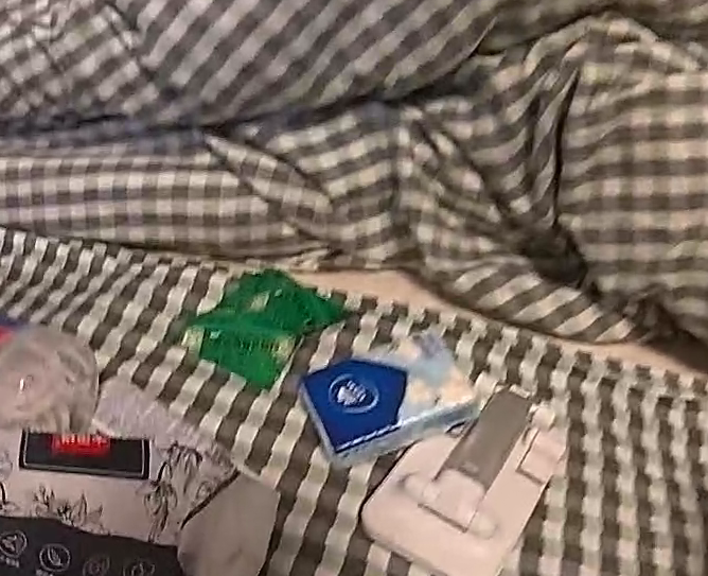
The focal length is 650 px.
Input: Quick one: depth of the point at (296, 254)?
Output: 17 in
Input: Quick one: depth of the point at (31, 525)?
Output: 7 in
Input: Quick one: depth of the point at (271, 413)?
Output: 12 in
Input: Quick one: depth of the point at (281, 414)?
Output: 12 in
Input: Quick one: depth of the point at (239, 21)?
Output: 13 in
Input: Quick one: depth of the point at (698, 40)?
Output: 12 in
